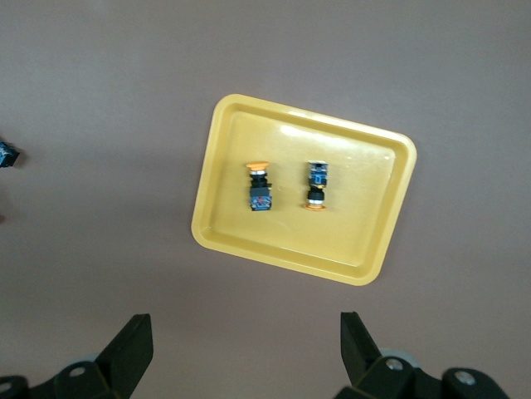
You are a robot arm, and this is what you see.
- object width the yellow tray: 0.335m
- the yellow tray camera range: 0.565m
